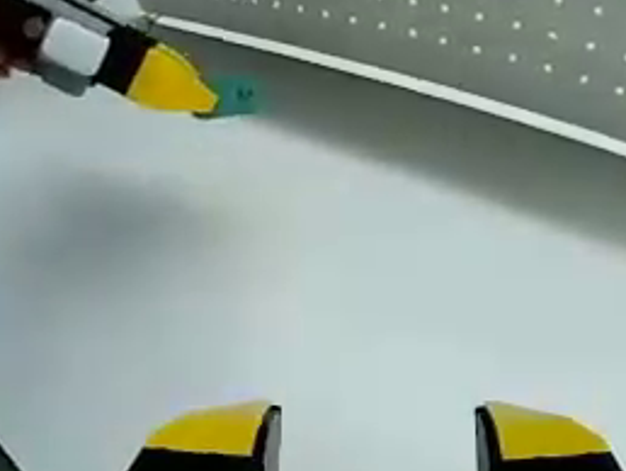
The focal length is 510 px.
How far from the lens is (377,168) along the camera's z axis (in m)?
0.334

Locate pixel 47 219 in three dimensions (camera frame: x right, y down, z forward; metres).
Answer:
(-0.197, -0.006, 0.345)

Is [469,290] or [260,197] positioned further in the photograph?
[260,197]

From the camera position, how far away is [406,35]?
1.160 ft

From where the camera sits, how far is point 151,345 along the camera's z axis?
26.9cm

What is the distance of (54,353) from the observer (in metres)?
0.271

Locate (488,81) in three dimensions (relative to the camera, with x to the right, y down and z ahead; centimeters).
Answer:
(12.5, -10.9, 33.9)

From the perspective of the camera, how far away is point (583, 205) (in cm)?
28.9

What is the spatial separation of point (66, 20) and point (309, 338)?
195 mm

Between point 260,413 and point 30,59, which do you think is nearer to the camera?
point 260,413

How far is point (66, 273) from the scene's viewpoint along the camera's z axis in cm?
30.9

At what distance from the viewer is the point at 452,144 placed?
34.0 centimetres

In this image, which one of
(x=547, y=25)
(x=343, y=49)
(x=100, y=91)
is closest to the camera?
(x=547, y=25)

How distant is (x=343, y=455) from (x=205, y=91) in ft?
0.616

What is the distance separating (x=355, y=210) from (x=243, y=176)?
0.276 feet

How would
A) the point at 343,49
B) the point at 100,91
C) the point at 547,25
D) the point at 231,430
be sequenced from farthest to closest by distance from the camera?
the point at 100,91 > the point at 343,49 > the point at 547,25 > the point at 231,430

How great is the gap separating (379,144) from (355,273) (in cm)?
10.8

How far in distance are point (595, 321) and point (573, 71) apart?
0.165 meters

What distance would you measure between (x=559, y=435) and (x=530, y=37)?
0.284 metres

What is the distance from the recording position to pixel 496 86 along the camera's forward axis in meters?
0.338

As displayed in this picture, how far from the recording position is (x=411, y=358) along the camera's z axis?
24.7cm

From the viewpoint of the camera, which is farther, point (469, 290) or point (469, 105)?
point (469, 105)

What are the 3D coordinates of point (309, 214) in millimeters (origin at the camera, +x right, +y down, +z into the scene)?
(-2, -13, 317)
